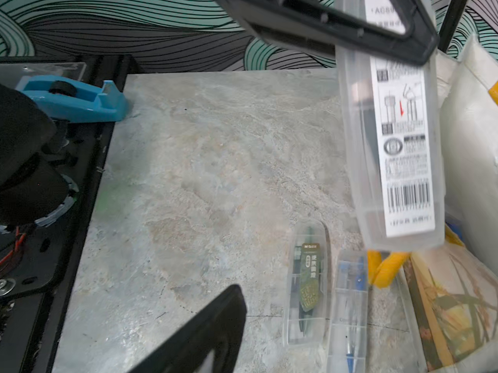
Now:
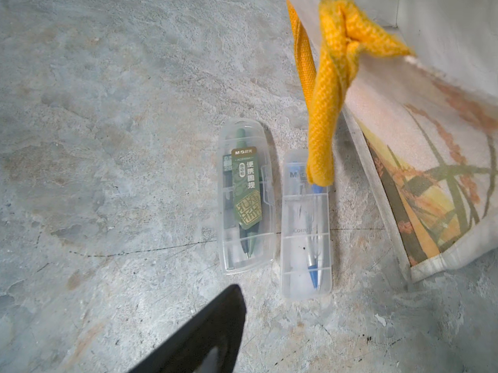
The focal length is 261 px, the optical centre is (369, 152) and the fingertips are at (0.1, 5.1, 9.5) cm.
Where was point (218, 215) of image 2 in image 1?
[285, 295]
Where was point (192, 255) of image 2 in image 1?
[261, 326]
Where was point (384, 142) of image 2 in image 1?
[427, 265]
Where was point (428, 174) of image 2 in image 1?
[456, 297]
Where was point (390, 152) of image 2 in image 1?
[429, 273]
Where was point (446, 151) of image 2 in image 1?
[470, 287]
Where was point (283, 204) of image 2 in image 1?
[333, 295]
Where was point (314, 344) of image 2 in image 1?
out of view
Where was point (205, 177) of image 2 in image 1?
[278, 261]
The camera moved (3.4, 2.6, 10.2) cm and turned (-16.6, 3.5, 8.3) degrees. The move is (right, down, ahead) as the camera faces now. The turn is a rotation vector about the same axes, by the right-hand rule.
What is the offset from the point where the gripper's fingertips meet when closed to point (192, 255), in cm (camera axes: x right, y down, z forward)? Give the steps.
Same point in image 1: (261, 326)
Lens distortion: small
With the camera's turn undone = (261, 326) rotated by (16.6, -3.5, -8.3) degrees = (277, 247)
Disparity in x = 277 - 192 = 85 px
Pixels from centre = 277 - 369 = -92 px
Depth = (focal length * move right - pixels from centre * move ahead) / disparity = (261 * 3.4 - (-92) * 10.2) / 85 = (887.4 - (-938.4)) / 85 = 1825.8 / 85 = 21.5 cm
Right of the camera ≈ -14.7 cm
Down from the camera ≈ 7.9 cm
Offset = (right, down, depth) - fingertips = (-14.7, 7.9, 21.5) - (0.1, 5.1, 9.5) = (-14.8, 2.8, 12.0) cm
Between the fingers? no
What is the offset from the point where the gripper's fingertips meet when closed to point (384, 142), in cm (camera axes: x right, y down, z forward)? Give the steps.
Same point in image 1: (427, 265)
Lens distortion: small, but non-square pixels can throw off triangulation
Depth ≈ 15.4 cm
Right of the camera = (x - centre x) * depth / focal length = (384 - 369) * 15.4 / 261 = 0.9 cm
Down from the camera = (y - centre y) * depth / focal length = (142 - 152) * 15.4 / 261 = -0.6 cm
Offset = (right, down, depth) - fingertips = (0.9, -0.6, 15.4) - (0.1, 5.1, 9.5) = (0.8, -5.7, 5.9) cm
Between the fingers? no
